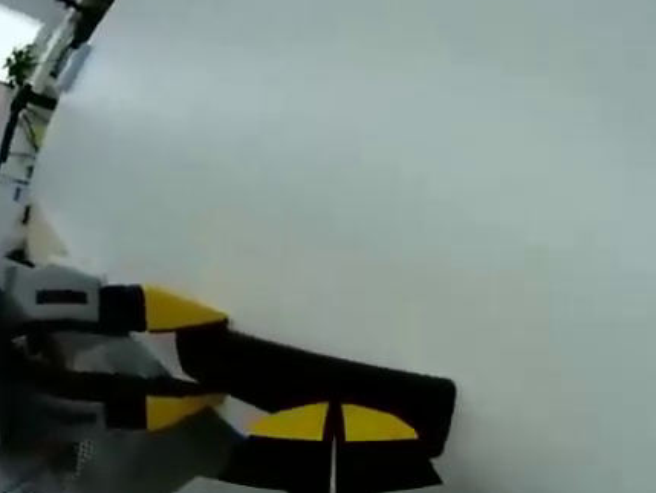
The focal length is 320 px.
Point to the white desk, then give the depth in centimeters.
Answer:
(453,112), 13.3 centimeters

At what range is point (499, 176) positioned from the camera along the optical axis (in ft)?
0.40

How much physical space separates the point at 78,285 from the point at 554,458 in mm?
227

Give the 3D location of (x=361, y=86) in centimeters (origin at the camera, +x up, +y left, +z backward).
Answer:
(8.4, -1.8, -15.5)

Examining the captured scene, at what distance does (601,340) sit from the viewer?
9.3 centimetres

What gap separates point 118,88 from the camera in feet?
0.98

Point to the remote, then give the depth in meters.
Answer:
(329, 380), 0.128 meters

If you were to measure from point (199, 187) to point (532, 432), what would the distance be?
228 mm

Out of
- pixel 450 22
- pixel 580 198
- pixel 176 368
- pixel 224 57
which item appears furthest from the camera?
pixel 224 57

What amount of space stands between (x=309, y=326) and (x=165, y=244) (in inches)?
4.88

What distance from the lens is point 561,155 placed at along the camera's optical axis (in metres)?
0.11

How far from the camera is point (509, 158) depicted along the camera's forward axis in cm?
12.0

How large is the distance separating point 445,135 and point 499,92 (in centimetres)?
3.6

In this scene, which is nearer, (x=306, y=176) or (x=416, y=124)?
(x=416, y=124)

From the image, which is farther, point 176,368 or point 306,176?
point 176,368

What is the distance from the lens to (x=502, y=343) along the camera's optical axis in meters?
0.11

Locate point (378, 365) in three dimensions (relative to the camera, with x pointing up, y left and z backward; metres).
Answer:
(-0.052, -0.022, -0.134)

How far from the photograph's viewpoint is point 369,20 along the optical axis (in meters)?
0.16

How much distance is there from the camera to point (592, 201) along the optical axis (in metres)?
0.10
